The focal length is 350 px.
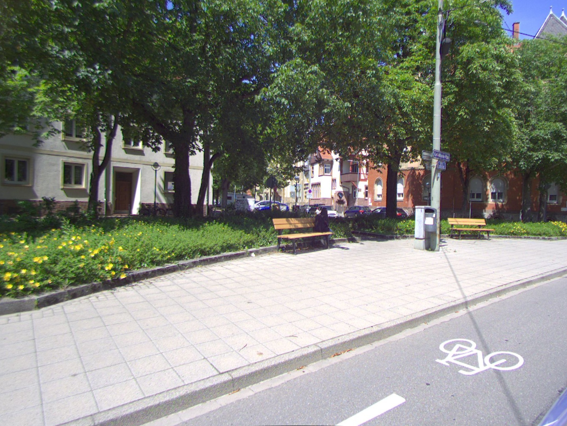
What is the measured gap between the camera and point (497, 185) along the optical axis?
3444 cm

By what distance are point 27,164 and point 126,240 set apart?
66.8 ft

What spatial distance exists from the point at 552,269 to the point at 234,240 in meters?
7.64

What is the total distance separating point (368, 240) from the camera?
12.0 m

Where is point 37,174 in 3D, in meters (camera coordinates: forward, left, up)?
(22.27, 15.05, 2.30)

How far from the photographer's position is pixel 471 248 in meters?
11.4

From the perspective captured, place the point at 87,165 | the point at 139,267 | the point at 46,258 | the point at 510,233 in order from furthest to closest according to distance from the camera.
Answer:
1. the point at 87,165
2. the point at 510,233
3. the point at 139,267
4. the point at 46,258

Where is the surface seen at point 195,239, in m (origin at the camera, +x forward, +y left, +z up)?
(7.29, 1.80, -0.52)

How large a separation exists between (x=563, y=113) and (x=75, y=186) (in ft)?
98.1

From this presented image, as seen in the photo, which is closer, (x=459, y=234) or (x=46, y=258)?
(x=46, y=258)

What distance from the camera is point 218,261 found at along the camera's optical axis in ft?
23.9

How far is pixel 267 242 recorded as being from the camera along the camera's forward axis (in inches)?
356

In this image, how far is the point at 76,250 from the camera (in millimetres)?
5047

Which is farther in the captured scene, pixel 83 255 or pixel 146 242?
pixel 146 242

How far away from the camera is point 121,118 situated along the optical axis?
32.0ft

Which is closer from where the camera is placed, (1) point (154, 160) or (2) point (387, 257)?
(2) point (387, 257)

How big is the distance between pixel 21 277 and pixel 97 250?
950 mm

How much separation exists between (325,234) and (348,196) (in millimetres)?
48998

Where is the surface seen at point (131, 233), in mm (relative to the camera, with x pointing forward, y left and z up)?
(7196, 3038, -388)

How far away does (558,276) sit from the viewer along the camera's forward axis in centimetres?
782

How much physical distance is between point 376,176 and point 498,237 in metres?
28.1

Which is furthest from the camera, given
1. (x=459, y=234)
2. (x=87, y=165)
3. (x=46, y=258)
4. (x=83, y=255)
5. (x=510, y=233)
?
(x=87, y=165)

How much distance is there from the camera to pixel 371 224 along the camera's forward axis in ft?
52.2
